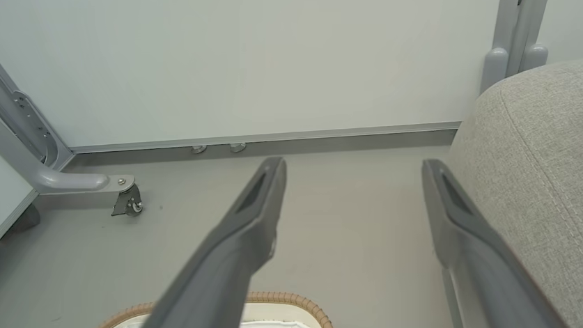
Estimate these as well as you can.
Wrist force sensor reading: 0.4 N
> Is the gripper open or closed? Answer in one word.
Open
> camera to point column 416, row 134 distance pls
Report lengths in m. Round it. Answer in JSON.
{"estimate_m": 0.82}
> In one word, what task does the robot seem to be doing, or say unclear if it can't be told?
Unclear
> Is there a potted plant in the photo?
No, there isn't.
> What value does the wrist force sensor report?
The wrist force sensor reports 0.4 N.
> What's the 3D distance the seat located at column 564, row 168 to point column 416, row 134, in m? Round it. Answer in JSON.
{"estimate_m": 0.61}
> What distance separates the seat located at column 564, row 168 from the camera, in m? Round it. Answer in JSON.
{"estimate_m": 0.23}
